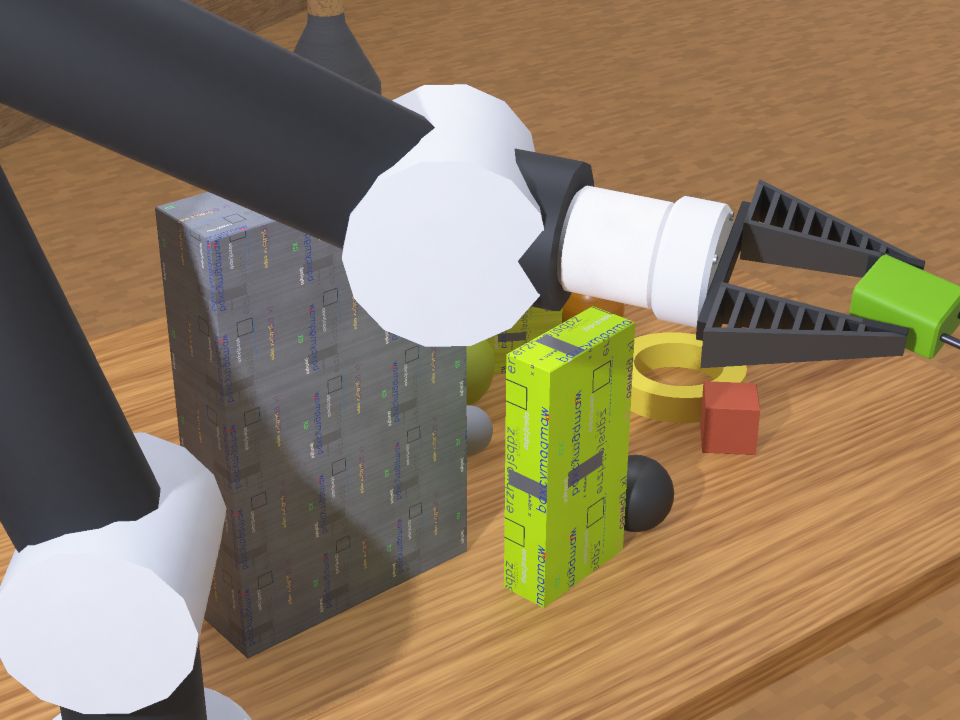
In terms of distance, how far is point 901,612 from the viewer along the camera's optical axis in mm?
1128

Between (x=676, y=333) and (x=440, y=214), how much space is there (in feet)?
2.096

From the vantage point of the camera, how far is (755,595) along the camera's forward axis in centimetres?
110.2

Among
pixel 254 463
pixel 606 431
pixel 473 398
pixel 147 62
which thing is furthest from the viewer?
pixel 473 398

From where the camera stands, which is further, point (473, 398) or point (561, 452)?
point (473, 398)

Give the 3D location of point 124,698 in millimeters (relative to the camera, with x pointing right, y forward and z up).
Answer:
(-184, 820, -176)

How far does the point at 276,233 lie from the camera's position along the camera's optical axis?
923 mm

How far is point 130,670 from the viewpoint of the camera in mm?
811

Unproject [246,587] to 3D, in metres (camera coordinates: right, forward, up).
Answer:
(-0.150, 1.015, -0.146)

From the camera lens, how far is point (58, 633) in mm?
799

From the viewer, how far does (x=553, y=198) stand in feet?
2.595

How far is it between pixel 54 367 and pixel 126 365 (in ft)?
2.085

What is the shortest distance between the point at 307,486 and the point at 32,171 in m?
3.092

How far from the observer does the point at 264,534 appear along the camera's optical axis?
1.008 meters

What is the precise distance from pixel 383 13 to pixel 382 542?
4175mm

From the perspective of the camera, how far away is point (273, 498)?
1.001m

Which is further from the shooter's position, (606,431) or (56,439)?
(606,431)
